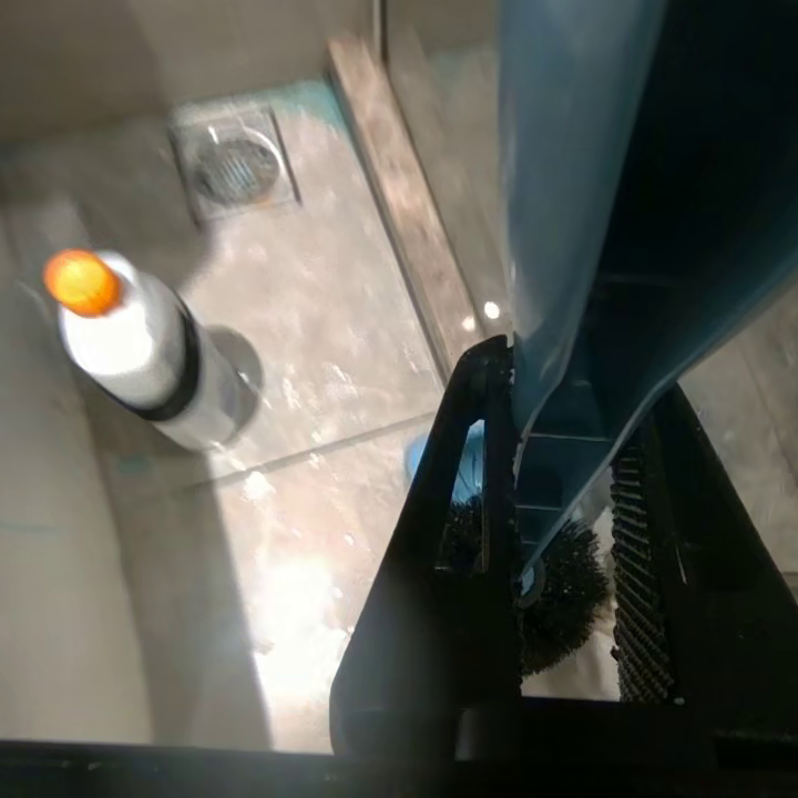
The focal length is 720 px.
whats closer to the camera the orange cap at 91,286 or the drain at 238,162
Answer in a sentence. Comparing how far the orange cap at 91,286 and the drain at 238,162 are from the camera, the nearer is the orange cap.
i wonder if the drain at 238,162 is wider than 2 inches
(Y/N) Y
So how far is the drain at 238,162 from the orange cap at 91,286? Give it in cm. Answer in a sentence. The drain at 238,162 and the orange cap at 91,286 sit about 30.3 centimeters from each other.
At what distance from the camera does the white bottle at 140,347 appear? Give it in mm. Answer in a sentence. The white bottle at 140,347 sits 385 millimeters from the camera.
